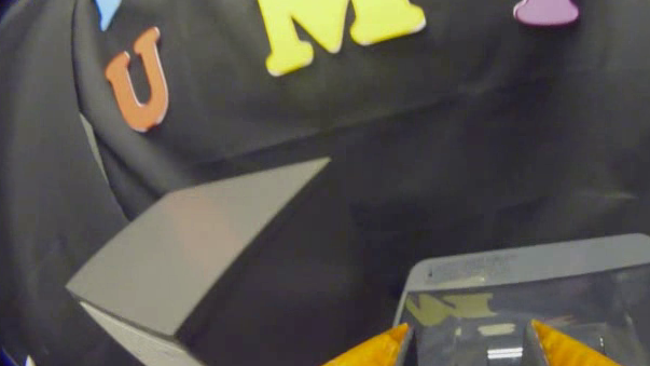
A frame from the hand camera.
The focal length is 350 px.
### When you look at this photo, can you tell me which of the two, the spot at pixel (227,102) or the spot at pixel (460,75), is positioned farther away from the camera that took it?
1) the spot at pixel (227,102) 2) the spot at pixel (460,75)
1

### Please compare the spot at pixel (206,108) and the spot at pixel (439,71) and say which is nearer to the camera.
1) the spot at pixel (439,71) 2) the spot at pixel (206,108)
1

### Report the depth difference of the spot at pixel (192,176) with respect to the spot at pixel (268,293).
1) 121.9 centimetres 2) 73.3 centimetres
2

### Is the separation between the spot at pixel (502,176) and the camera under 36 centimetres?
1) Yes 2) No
2

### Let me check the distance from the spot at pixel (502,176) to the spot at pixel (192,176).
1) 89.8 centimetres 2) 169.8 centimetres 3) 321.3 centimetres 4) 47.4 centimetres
1

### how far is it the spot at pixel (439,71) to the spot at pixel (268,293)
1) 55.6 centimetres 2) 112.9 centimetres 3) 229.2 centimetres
1

